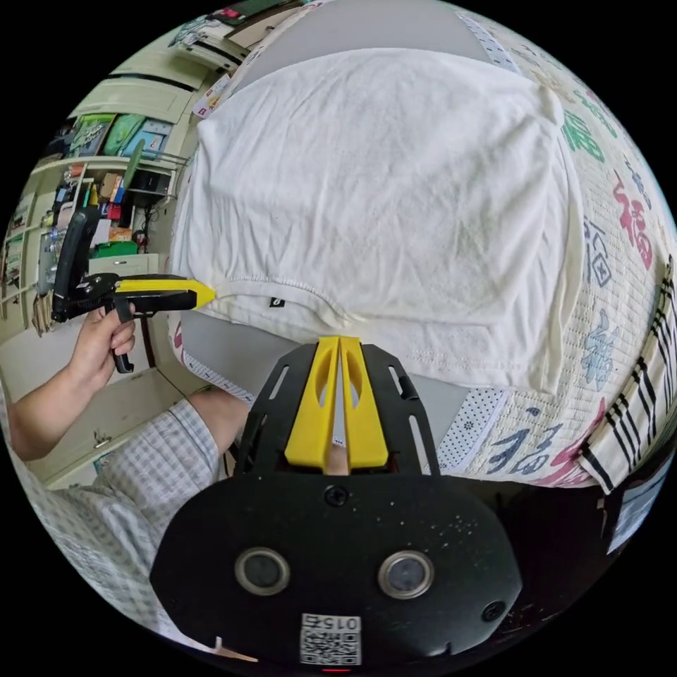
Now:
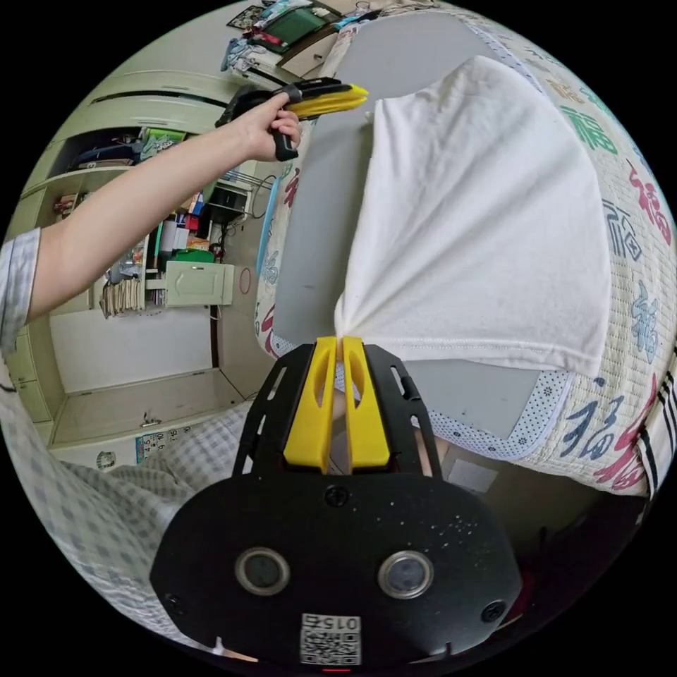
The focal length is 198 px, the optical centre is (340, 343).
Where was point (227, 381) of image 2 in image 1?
[167, 381]
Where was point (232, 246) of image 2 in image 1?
[156, 232]
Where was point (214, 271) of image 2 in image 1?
[137, 264]
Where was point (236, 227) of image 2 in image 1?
[159, 211]
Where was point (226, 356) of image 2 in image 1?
[161, 353]
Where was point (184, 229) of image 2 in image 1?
[106, 220]
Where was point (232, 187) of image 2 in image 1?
[155, 168]
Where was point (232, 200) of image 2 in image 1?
[155, 182]
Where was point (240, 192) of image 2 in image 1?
[164, 171]
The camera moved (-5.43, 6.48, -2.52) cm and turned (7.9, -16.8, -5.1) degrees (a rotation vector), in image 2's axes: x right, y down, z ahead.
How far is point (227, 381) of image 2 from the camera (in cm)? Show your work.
Same point in image 1: (167, 381)
Lens distortion: too large to triangulate
Depth by eye ≈ 214.6 cm
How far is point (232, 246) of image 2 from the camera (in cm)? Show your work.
Same point in image 1: (156, 232)
Lens distortion: too large to triangulate
Depth by eye ≈ 176.3 cm
